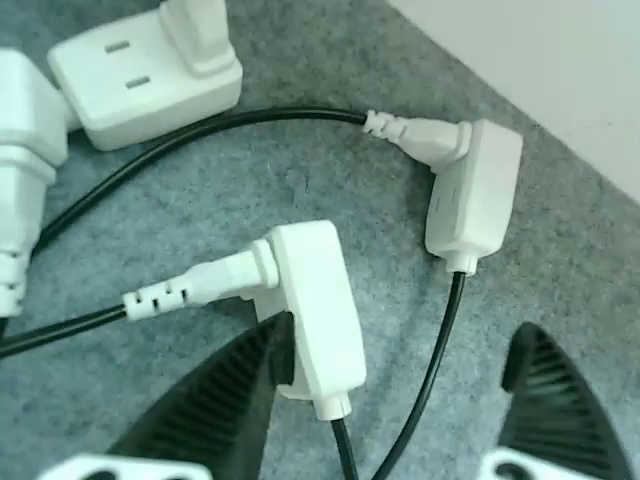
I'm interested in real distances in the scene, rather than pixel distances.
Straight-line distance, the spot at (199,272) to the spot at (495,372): 123 mm.
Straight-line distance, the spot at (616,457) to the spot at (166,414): 82 mm.
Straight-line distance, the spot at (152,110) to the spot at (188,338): 68 mm.
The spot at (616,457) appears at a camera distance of 80 mm.
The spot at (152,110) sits 130 mm from the camera.
